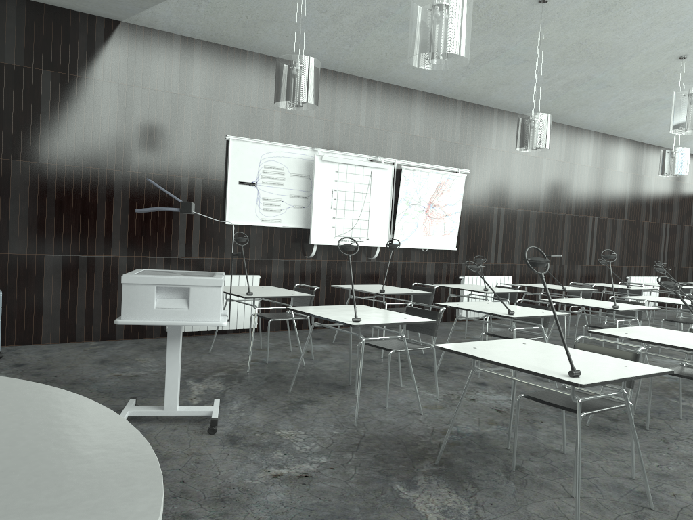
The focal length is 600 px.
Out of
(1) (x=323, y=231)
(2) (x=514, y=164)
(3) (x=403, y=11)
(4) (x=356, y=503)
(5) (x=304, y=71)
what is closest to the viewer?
(4) (x=356, y=503)

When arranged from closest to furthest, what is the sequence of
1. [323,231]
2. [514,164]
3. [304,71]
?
[304,71] → [323,231] → [514,164]

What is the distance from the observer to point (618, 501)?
9.47 feet

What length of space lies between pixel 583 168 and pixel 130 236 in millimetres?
7765

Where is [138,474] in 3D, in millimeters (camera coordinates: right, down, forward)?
(-389, 401, 1123)

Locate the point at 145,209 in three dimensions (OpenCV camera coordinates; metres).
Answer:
(-1.18, -0.30, 3.52)

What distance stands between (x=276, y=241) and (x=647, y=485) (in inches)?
200

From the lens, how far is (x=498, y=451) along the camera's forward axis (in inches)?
137

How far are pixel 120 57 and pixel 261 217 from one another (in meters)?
2.23

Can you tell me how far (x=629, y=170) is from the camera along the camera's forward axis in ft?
36.9

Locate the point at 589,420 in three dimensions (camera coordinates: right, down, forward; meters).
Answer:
(1.64, 1.08, 4.05)

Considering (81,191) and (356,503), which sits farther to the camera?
(81,191)

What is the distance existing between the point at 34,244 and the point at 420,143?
5.02 meters

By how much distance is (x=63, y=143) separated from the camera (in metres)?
5.84

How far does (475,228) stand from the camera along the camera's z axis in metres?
9.05

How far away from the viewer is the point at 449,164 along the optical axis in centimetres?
869

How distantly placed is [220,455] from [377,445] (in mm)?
897

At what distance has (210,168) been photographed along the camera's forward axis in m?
6.68

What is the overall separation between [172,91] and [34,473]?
590 cm

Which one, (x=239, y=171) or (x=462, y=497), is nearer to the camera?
(x=462, y=497)

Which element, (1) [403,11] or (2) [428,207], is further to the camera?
(2) [428,207]

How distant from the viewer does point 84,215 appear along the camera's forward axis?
19.6 ft

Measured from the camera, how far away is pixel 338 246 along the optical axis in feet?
13.2
